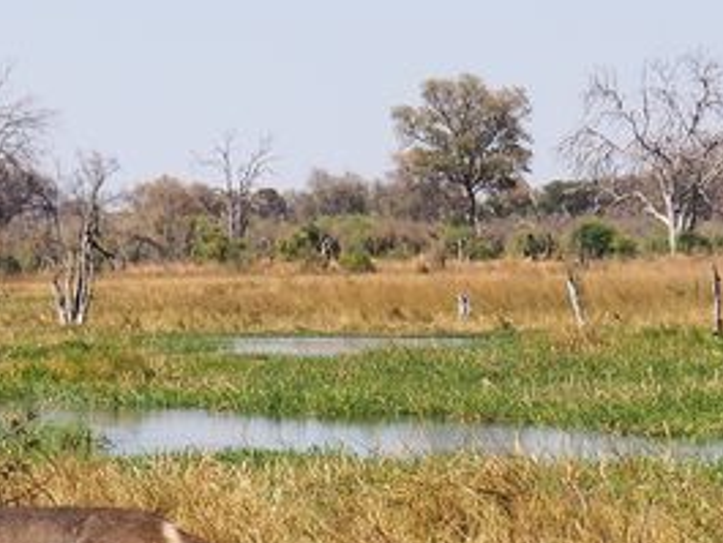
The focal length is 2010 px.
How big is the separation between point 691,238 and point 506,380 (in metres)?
51.7

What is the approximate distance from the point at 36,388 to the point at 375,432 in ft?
22.2

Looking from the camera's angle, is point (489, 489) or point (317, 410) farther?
point (317, 410)

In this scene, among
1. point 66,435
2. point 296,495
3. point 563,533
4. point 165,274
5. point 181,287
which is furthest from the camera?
point 165,274

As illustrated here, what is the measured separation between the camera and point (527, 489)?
1235cm

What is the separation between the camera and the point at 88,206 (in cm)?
5342

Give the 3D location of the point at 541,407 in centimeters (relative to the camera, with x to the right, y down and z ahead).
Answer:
(220, 168, 2476)

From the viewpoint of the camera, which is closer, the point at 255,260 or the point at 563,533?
the point at 563,533

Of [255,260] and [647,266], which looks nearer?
[647,266]

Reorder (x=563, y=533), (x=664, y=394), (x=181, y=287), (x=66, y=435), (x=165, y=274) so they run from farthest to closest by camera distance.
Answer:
(x=165, y=274) > (x=181, y=287) > (x=664, y=394) > (x=66, y=435) > (x=563, y=533)

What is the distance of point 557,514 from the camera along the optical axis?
1156 centimetres

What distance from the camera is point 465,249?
7366cm

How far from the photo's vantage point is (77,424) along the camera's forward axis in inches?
970

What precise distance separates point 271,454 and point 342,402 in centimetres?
713

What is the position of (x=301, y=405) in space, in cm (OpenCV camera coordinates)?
(-80, 179, 2683)

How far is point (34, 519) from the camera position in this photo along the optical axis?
24.9ft

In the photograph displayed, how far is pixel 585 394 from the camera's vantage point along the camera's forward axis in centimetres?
2619

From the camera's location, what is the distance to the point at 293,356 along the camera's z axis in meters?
35.3

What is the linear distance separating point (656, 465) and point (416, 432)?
8.98m

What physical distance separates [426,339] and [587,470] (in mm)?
26520

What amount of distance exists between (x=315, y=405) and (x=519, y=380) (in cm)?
358

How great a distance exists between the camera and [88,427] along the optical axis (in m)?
23.7

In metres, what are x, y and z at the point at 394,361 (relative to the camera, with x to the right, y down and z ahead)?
(0.53, 1.46, 32.57)
